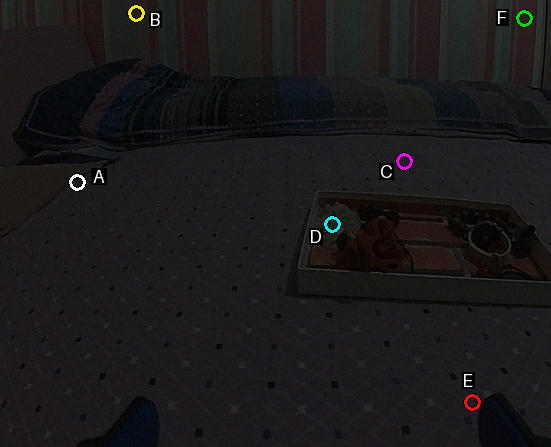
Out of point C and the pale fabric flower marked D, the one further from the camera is point C.
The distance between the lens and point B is 160.9 cm.
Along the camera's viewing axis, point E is 26.5 cm out.
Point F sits 145.9 cm from the camera.
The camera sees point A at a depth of 88.6 cm.
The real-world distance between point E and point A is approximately 94.0 cm.
